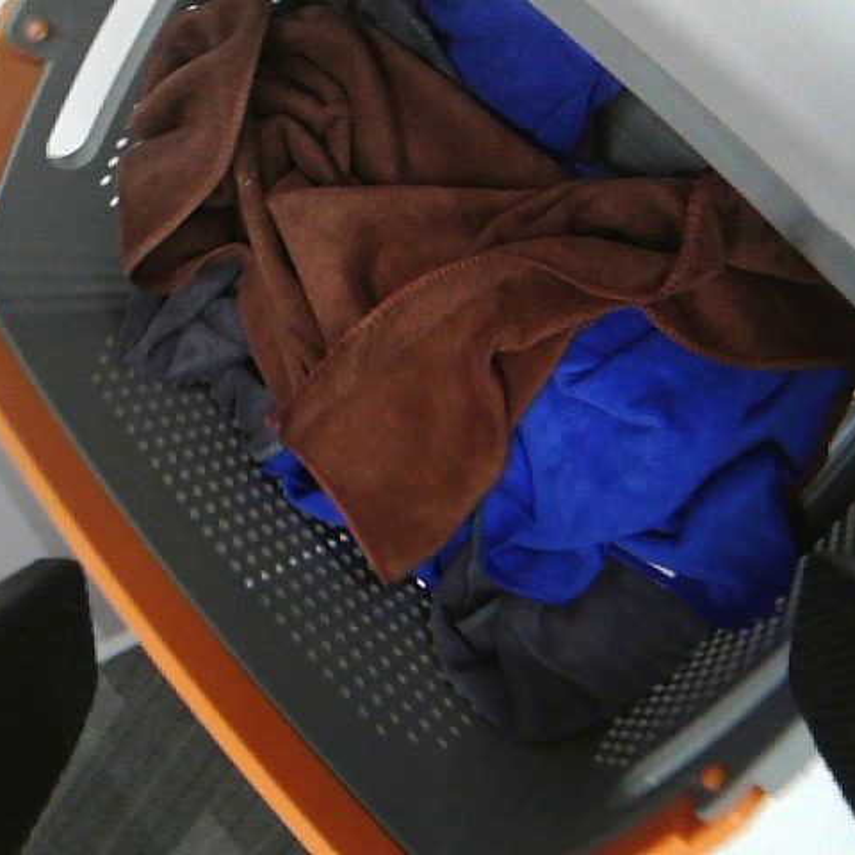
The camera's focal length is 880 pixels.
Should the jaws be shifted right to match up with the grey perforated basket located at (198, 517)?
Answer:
no
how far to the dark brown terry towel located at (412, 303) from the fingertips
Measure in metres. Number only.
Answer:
0.207
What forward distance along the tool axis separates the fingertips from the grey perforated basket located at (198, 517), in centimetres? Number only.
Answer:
24.6
